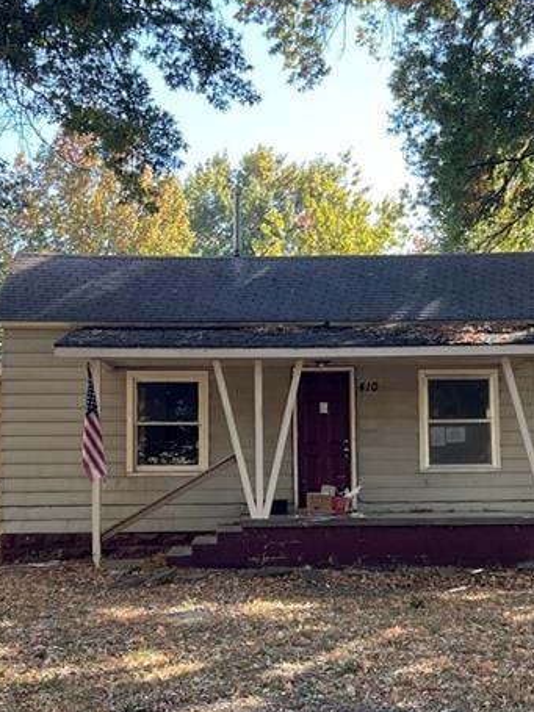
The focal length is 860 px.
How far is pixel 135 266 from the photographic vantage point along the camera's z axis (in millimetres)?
13088

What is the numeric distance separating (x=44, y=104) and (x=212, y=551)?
17.1 ft

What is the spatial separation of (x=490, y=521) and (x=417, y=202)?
7.42 meters

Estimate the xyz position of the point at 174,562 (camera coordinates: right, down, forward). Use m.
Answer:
(-1.09, 2.45, 10.14)

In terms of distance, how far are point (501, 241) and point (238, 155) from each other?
113ft

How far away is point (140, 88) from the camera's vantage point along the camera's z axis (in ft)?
29.8

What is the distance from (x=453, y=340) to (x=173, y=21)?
463cm

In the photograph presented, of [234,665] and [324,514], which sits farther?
[324,514]

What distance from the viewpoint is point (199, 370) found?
1157cm

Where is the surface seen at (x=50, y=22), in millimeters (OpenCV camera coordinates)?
(-1951, -3019, 8106)

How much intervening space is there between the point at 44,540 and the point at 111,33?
6.32m

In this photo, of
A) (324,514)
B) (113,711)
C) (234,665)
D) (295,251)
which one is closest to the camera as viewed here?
(113,711)

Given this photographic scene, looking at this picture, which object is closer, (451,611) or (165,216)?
(451,611)

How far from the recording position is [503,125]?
1165 cm

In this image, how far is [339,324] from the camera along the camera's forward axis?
37.5 feet

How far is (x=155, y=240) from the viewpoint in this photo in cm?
3113

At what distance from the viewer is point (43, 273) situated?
12.6 metres

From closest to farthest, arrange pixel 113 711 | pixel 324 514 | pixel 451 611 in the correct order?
pixel 113 711
pixel 451 611
pixel 324 514

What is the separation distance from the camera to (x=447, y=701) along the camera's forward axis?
487cm

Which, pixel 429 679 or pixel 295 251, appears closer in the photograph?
pixel 429 679

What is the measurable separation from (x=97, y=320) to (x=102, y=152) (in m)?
2.53

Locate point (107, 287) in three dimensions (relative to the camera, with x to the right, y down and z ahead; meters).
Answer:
(-2.23, -0.96, 12.28)

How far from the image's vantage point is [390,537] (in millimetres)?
10011
